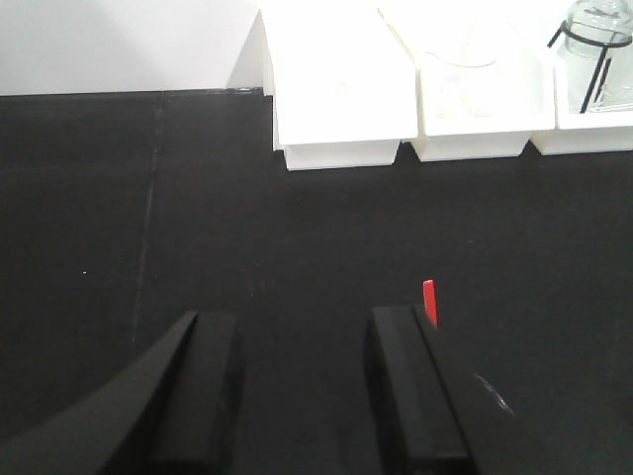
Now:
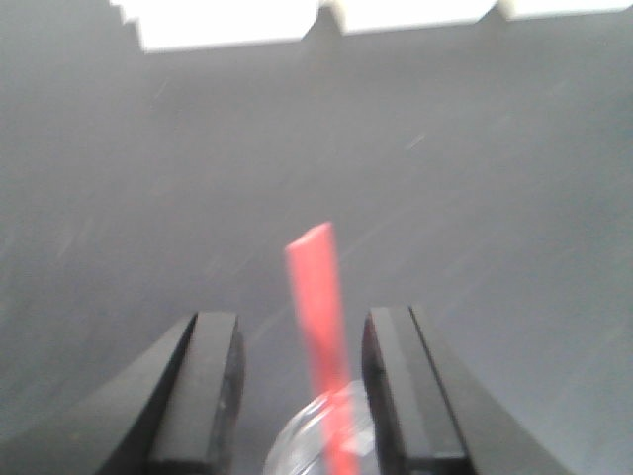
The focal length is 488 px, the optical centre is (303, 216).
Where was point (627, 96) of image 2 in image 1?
[632, 214]
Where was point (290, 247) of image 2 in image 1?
hidden
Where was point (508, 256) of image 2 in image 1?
[541, 319]
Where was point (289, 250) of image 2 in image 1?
hidden
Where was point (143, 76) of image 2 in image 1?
[288, 186]
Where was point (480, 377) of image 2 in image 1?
[520, 391]
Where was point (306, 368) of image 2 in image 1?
hidden
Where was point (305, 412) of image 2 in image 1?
hidden
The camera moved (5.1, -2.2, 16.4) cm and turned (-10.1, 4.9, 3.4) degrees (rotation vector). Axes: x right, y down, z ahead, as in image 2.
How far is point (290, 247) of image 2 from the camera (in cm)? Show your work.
Same point in image 1: hidden, so can't triangulate
Depth by eye ≈ 27.9 cm
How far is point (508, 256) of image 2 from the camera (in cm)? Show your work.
Same point in image 1: (541, 319)
Lens distortion: small
Corrected for the turn = (541, 319) rotated by (10.1, -4.9, -3.4) degrees = (490, 217)
Disparity in y = 217 - 256 = -39 px
Pixels from centre = 217 - 216 = 1 px
Depth = (focal length · move down - pixels from centre · move ahead) / disparity = (488 · (-2.2) - 1 · 16.4) / (-39) = (-1073.6 - 16.4) / (-39) = -1090 / (-39) = 27.9 cm
